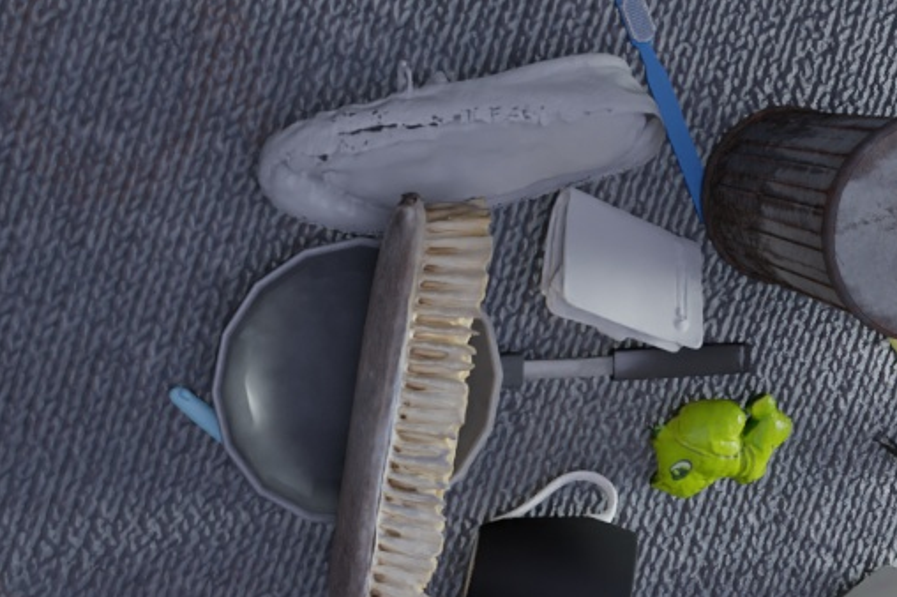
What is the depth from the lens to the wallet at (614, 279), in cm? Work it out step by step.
Edges: (545, 243), (704, 307)
True size across the view ≈ 10.9 cm
Size in the image = sqrt((704 - 545)^2 + (307 - 243)^2) = 171 px
Focal length ≈ 1620 px
Depth = focal length * true size / size in the image = 1620 * 10.9 / 171 = 103.3 cm
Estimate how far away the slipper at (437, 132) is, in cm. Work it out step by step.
Edges: (258, 184), (645, 94)
True size across the view ≈ 24.3 cm
Size in the image = sqrt((645 - 258)^2 + (184 - 94)^2) = 397 px
Depth = focal length * true size / size in the image = 1620 * 24.3 / 397 = 99.2 cm
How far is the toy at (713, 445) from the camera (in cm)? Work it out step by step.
Edges: (654, 457), (793, 426)
True size across the view ≈ 9.6 cm
Size in the image = sqrt((793 - 654)^2 + (457 - 426)^2) = 142 px
Depth = focal length * true size / size in the image = 1620 * 9.6 / 142 = 109.5 cm
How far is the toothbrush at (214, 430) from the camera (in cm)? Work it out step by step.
Edges: (169, 392), (322, 521)
True size across the view ≈ 12.5 cm
Size in the image = sqrt((322 - 169)^2 + (521 - 392)^2) = 200 px
Depth = focal length * true size / size in the image = 1620 * 12.5 / 200 = 101.2 cm
